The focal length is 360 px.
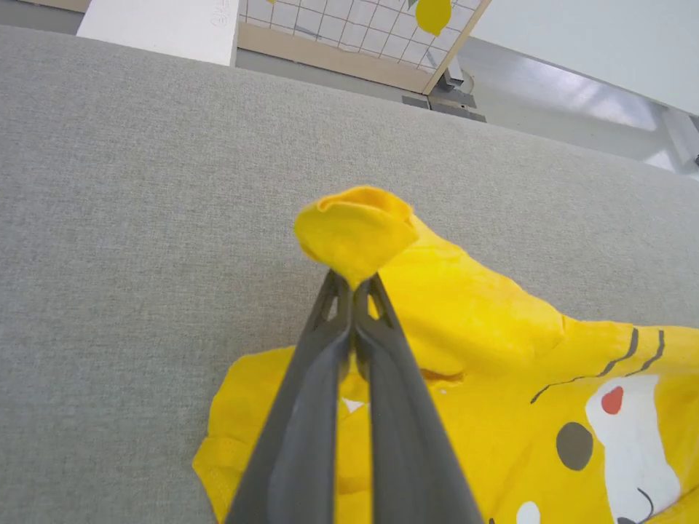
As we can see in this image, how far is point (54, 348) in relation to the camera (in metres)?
0.17

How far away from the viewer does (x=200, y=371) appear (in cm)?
18.7

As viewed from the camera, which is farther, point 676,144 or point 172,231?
point 676,144

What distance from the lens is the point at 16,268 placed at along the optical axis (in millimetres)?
175

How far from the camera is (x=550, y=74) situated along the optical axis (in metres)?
1.19

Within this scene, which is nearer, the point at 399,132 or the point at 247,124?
the point at 247,124

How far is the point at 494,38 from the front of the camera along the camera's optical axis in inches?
38.06

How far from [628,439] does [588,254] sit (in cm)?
15.4

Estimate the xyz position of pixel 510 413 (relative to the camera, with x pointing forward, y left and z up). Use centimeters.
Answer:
(23.6, -10.6, -9.9)

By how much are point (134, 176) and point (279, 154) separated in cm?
9.7

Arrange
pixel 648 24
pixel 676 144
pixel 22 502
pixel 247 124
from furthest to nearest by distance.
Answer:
pixel 676 144
pixel 648 24
pixel 247 124
pixel 22 502

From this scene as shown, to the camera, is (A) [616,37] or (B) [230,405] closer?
(B) [230,405]

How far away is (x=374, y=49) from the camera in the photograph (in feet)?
2.55

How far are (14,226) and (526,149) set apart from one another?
1.422 ft

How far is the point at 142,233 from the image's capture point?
0.20m

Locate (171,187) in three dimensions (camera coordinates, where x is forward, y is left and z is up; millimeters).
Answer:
(219, 112, 47)

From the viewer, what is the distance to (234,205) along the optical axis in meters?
0.23

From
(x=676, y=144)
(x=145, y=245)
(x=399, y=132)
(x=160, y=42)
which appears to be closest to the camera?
(x=145, y=245)

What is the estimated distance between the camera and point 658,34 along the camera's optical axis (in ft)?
3.18

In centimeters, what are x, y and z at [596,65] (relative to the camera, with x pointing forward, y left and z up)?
(106.6, -76.5, 61.0)

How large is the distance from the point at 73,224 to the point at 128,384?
9.6 centimetres

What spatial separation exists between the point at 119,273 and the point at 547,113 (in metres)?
1.28

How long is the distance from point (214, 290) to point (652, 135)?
1712 millimetres
